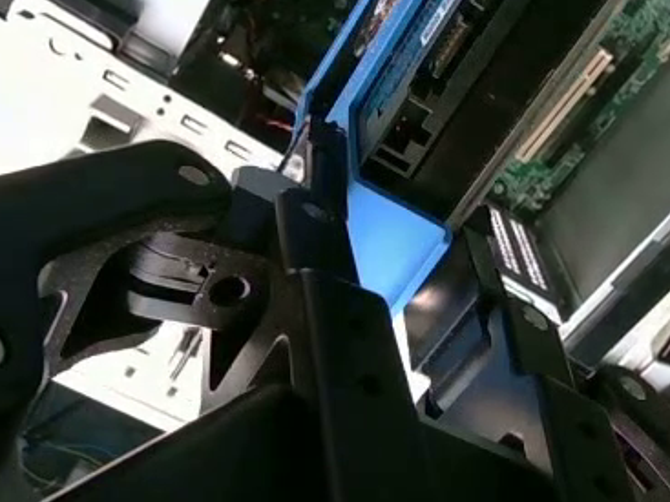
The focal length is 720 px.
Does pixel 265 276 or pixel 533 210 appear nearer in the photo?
pixel 265 276

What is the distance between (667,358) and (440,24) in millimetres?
509

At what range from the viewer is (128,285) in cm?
10.5

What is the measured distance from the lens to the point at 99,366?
2.023ft

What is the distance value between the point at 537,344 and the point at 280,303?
4.5 centimetres

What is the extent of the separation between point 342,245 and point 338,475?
46mm

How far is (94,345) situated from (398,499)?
0.051 meters

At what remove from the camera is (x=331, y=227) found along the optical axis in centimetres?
11.4

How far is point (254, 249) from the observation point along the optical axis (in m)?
0.112

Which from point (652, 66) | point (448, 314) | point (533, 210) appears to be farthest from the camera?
point (533, 210)

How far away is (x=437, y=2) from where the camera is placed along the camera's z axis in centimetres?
14.5

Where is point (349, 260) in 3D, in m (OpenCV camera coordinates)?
(0.002, 0.001, 0.108)

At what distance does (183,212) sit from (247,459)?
41 mm

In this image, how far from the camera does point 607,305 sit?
0.361m

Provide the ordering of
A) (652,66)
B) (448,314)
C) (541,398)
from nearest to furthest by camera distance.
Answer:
(541,398) < (448,314) < (652,66)

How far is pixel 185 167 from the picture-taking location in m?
0.109

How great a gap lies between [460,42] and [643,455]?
82mm

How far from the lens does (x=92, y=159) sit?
99 mm

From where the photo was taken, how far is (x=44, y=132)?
0.511 meters

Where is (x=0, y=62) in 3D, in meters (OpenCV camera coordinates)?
(-0.226, -0.127, 0.488)

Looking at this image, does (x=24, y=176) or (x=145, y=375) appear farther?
(x=145, y=375)

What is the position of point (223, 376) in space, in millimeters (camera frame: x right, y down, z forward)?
(-17, 19, 108)

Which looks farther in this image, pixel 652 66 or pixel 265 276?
pixel 652 66
